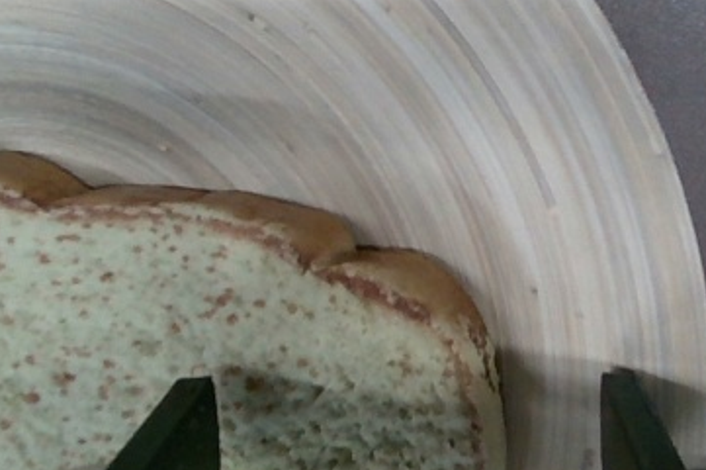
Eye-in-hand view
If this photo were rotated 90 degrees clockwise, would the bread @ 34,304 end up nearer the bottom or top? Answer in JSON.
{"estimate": "top"}
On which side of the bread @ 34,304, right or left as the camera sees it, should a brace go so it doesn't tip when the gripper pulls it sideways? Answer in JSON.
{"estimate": "right"}
